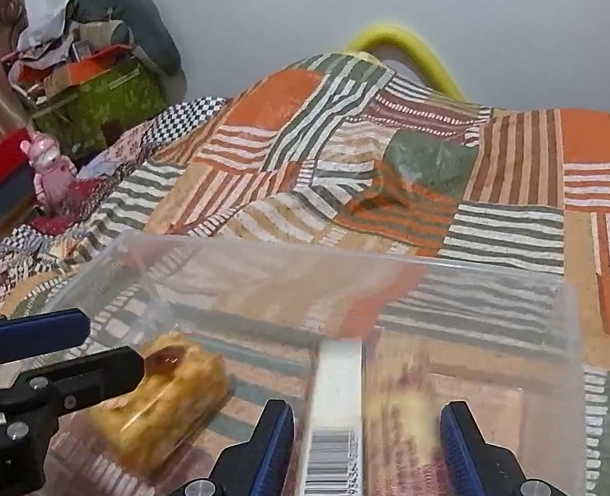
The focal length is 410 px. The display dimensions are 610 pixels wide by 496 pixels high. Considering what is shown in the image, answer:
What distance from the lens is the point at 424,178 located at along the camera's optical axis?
0.478 meters

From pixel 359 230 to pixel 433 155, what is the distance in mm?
157

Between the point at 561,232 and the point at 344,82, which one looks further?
the point at 344,82

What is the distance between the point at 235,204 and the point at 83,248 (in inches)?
8.66

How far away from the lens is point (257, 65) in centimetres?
153.5

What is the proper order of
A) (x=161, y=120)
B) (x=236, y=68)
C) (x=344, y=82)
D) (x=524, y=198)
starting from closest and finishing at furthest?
(x=524, y=198) → (x=344, y=82) → (x=161, y=120) → (x=236, y=68)

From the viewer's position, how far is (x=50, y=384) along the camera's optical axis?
4.34 inches

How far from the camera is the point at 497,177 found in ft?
1.559

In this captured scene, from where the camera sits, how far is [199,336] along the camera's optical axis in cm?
25.9

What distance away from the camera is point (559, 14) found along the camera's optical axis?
101.9 cm

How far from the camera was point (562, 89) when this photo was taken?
1181 mm

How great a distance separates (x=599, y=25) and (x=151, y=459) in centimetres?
157.6

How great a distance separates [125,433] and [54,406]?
2.51 inches

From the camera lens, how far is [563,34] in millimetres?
1056

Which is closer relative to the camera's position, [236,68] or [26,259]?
[26,259]

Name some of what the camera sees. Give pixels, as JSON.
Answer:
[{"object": "white barcode strip", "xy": [333, 433]}]

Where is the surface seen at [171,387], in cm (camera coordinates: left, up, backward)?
(6.8, -6.6, -18.9)

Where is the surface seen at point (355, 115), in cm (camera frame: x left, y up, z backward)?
(-7.2, 20.7, -61.2)
